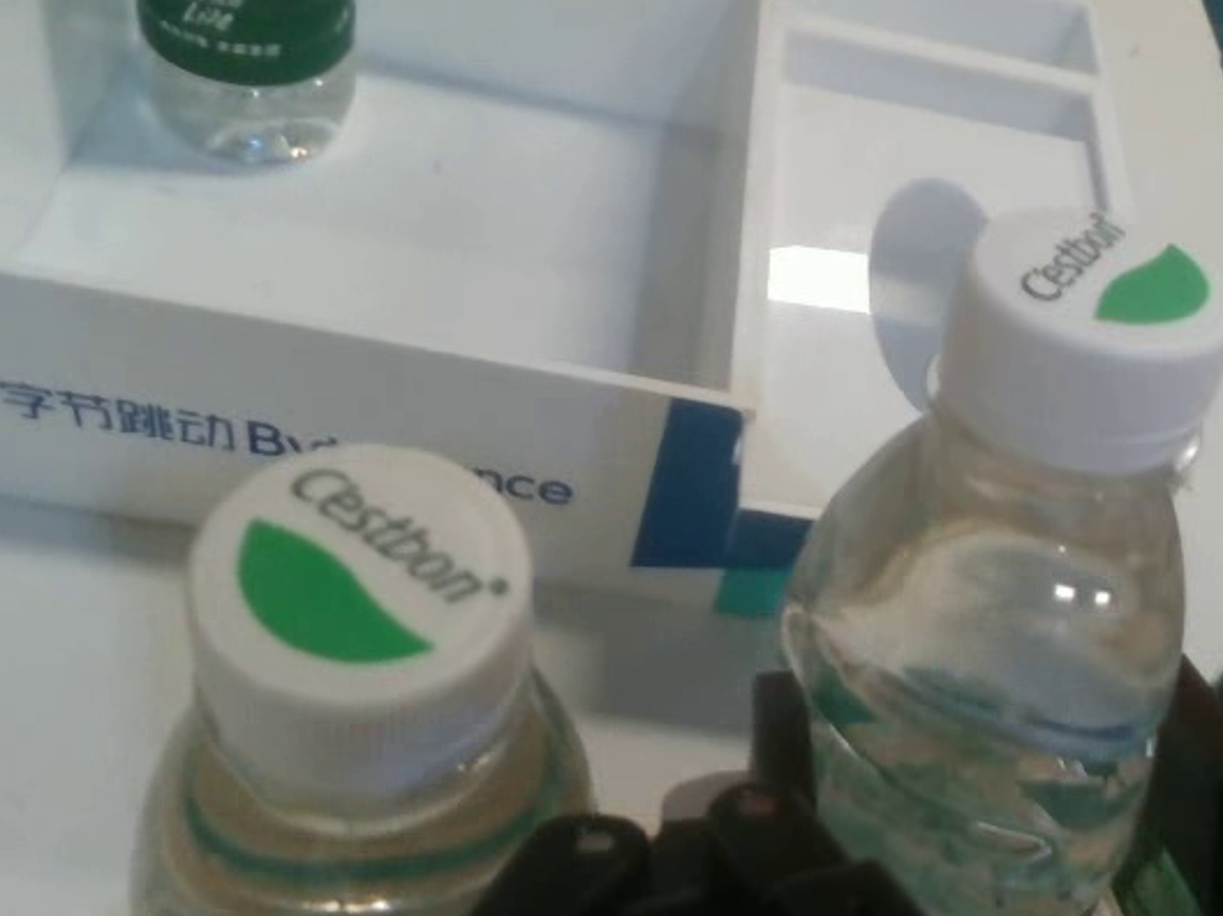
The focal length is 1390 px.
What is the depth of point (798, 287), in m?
0.340
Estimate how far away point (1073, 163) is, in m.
0.397
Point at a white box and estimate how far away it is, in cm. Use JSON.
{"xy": [623, 246], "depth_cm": 44.1}
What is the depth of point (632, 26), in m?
0.454
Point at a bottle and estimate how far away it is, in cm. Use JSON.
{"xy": [373, 745], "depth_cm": 13.0}
